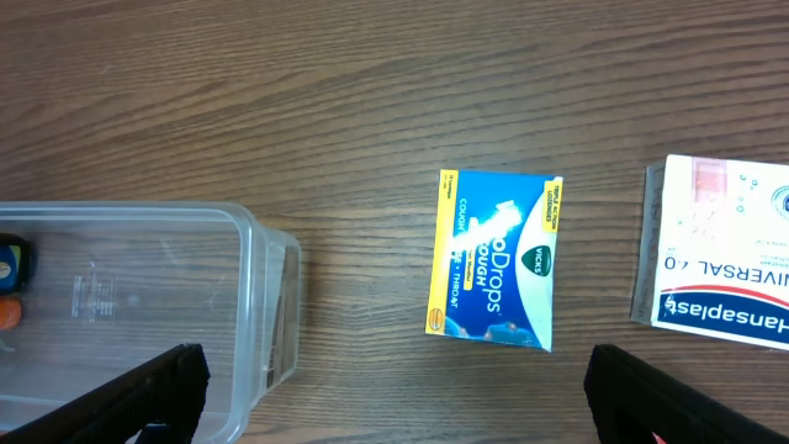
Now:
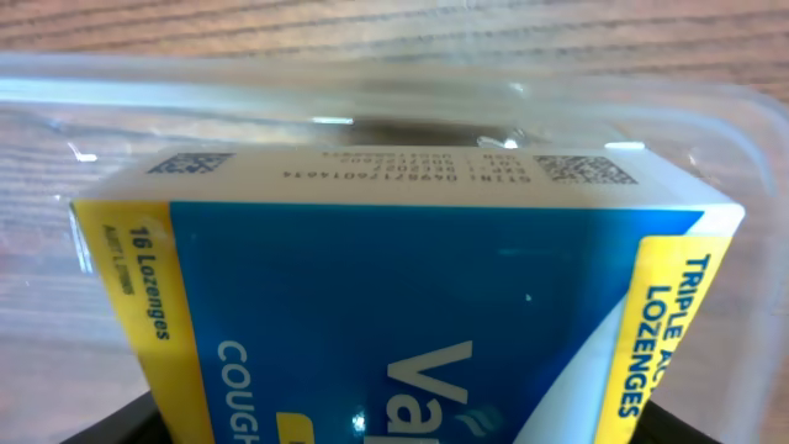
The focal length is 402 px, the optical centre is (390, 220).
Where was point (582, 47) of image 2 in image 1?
[312, 187]
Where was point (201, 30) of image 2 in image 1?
[151, 191]
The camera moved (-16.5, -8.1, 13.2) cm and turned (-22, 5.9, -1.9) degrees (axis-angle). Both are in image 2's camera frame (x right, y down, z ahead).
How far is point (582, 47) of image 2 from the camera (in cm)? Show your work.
Same point in image 1: (312, 187)
Lens distortion: small
Corrected for the turn = (312, 187) rotated by (22, -5.9, 1.9) degrees = (260, 10)
Shift in x = 260 − 582 = -322 px
Pixels from centre = 260 − 390 = -130 px
Depth = (focal length × move right − pixels from centre × move ahead) ÷ shift = (402 × (-16.5) − (-130) × 13.2) ÷ (-322) = (-6633 − (-1716)) ÷ (-322) = -4917 ÷ (-322) = 15.3 cm
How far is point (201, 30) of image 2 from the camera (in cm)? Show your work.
Same point in image 1: (151, 191)
Lens distortion: small
Corrected for the turn = (151, 191) rotated by (22, -5.9, 1.9) degrees = (61, 3)
Shift in x = 61 − 201 = -140 px
Pixels from centre = 61 − 390 = -329 px
Depth = (focal length × move right − pixels from centre × move ahead) ÷ shift = (402 × (-16.5) − (-329) × 13.2) ÷ (-140) = (-6633 − (-4342.8)) ÷ (-140) = -2290.2 ÷ (-140) = 16.4 cm
